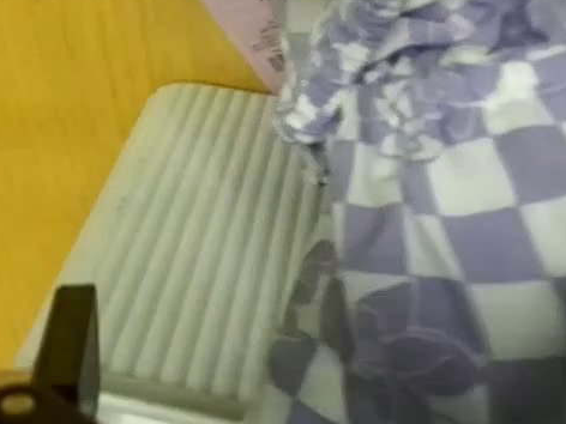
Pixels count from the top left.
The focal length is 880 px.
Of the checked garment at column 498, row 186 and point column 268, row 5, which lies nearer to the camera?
The checked garment at column 498, row 186 is the nearer one.
